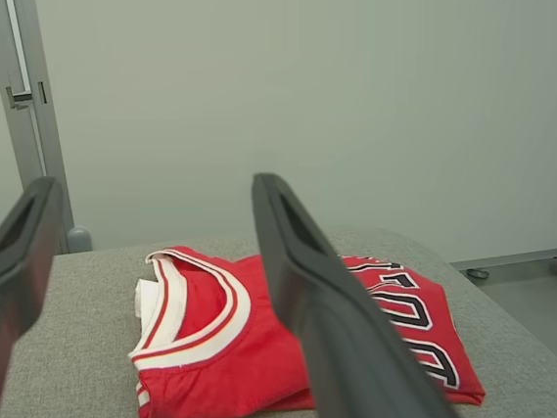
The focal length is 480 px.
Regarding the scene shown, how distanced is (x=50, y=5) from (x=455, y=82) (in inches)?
24.66

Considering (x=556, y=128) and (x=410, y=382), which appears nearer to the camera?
(x=410, y=382)

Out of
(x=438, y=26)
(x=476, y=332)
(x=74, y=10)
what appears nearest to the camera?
(x=476, y=332)

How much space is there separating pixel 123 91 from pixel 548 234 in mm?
826

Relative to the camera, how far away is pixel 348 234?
541mm

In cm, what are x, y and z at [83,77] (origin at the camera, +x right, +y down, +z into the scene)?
(-26.7, -18.3, 62.1)

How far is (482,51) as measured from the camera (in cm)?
82.0

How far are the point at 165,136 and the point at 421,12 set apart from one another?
1.367 ft

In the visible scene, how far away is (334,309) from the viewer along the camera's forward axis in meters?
0.082

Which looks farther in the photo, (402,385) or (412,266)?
(412,266)

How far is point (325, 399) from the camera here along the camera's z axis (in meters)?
0.079

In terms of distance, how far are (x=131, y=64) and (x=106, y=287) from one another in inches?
14.18

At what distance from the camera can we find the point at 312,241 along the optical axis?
0.095 metres

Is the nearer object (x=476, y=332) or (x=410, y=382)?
(x=410, y=382)

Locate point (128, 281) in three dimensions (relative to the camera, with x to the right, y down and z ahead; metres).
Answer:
(-0.131, 0.067, 0.422)

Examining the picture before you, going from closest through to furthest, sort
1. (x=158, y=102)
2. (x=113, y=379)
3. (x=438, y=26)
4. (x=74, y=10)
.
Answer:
(x=113, y=379)
(x=74, y=10)
(x=158, y=102)
(x=438, y=26)

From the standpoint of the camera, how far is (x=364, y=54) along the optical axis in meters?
0.755

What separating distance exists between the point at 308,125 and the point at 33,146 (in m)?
0.422

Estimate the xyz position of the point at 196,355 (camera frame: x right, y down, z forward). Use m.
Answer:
(-0.050, 0.090, 0.303)

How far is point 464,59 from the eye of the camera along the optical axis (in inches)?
32.09

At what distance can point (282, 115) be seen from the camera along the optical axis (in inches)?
29.65

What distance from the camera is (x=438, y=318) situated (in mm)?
359

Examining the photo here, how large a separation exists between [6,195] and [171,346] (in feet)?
1.626
